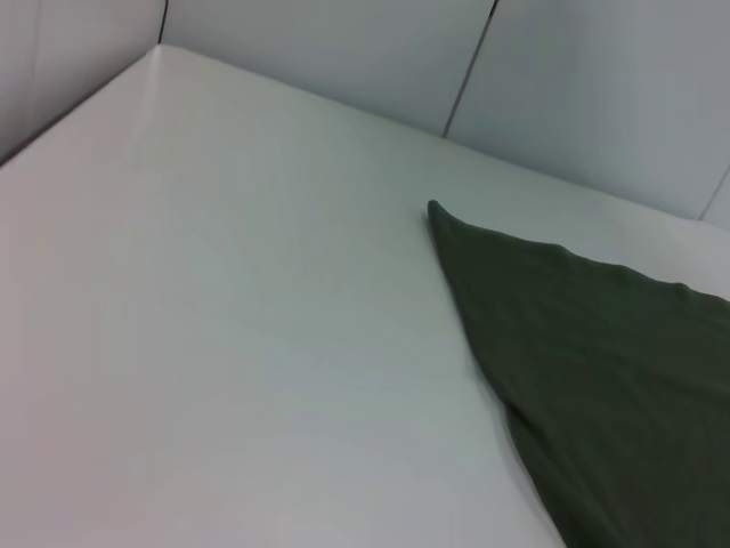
<question>which one closer to camera, the point at 134,301 or the point at 499,509?
Options: the point at 134,301 | the point at 499,509</question>
<answer>the point at 499,509</answer>
<question>which one closer to camera, the point at 682,317 or the point at 543,500?
Options: the point at 543,500 | the point at 682,317</question>
<answer>the point at 543,500</answer>
<question>which one closer to camera, the point at 642,475 or the point at 191,488?
Options: the point at 642,475 | the point at 191,488</question>
<answer>the point at 191,488</answer>
<question>Is the point at 22,260 in excess of 20 centimetres from the lens?
Options: No | Yes</question>
<answer>Yes</answer>
<question>how far is the point at 22,260 from the point at 499,509 in real life
Options: 18.6 centimetres | 26.8 centimetres</question>
<answer>26.8 centimetres</answer>
<question>How far off is the point at 682,317 from the point at 642,475?
Options: 196.1 centimetres | 54.1 centimetres | 28.4 centimetres | 103.0 centimetres</question>
<answer>28.4 centimetres</answer>
